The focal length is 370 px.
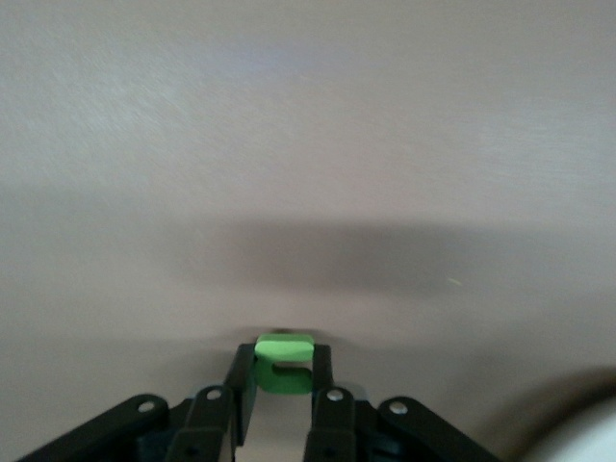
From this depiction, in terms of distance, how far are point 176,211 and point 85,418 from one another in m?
0.106

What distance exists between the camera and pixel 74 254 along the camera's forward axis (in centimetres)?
16.1

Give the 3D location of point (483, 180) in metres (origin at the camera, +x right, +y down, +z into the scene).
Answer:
(0.077, -0.023, 0.166)

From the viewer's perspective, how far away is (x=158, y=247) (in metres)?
0.162

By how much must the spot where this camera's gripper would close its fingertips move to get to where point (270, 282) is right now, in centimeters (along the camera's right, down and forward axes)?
(-0.7, -3.7, 0.3)

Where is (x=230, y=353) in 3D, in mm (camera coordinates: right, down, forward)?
(-37, 55, 170)

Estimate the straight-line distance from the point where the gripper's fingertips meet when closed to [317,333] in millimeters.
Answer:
21

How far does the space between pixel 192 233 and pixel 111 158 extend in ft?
0.152

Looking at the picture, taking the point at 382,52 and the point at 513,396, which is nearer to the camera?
the point at 382,52

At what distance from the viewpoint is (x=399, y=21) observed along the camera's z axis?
0.511 feet

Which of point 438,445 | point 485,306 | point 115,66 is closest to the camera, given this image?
point 438,445

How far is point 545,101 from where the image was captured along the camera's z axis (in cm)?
16.3

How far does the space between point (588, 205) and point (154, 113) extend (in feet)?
0.648

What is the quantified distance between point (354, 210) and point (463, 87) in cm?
7.1

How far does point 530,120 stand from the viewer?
164 mm

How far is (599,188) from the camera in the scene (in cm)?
16.9

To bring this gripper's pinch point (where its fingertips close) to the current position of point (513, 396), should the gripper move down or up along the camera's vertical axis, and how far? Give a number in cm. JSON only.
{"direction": "down", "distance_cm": 1.9}

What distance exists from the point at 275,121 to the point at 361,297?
3.40 inches

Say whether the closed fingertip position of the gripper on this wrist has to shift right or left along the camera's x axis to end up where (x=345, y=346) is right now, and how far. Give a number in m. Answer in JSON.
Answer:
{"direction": "right", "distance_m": 0.027}

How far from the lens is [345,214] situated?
164 millimetres

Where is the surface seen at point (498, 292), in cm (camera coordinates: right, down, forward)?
(8.7, 2.8, 17.2)

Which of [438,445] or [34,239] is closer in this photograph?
[438,445]

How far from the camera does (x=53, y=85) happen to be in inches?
5.98

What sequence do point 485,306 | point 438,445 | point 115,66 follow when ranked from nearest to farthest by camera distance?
point 438,445, point 115,66, point 485,306

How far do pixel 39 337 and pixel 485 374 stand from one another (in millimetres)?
206

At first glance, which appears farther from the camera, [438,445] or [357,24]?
[357,24]

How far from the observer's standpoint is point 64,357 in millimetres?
166
